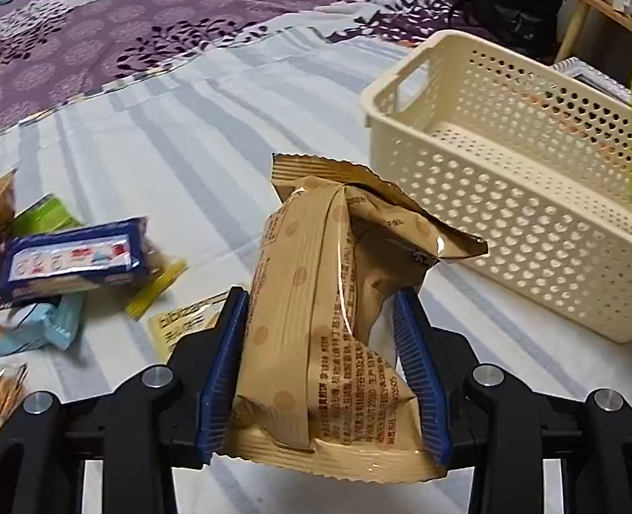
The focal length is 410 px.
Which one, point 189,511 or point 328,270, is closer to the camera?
point 328,270

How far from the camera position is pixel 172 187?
0.354 m

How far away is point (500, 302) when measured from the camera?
0.935ft

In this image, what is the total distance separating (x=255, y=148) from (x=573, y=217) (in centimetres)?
28.9

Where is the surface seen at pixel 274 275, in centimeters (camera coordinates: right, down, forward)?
(-1.0, 0.5, 10.2)

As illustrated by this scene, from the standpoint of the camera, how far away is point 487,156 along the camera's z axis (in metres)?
0.383

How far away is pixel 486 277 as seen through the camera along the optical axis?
29.8cm

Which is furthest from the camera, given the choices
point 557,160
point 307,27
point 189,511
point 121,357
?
point 307,27

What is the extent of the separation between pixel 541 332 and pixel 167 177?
344 millimetres

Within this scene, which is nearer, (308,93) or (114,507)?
(114,507)

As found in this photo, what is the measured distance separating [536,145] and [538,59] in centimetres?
55.9

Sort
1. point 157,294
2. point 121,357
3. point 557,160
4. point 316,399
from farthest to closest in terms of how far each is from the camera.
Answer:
point 557,160 → point 157,294 → point 121,357 → point 316,399

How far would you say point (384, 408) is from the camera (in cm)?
8.5

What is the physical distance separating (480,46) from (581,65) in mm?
436

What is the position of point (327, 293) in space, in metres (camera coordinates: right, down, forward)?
(0.003, 0.008, 0.093)

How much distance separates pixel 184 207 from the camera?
1.108 feet

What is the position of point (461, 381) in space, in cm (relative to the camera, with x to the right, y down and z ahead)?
(3.0, 2.7, 7.9)

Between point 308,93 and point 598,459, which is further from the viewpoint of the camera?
point 308,93

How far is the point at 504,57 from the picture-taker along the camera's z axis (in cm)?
32.9

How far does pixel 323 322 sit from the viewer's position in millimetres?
90

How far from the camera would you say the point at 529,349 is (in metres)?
0.261

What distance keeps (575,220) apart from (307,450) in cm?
20.6

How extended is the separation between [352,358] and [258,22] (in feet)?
2.784
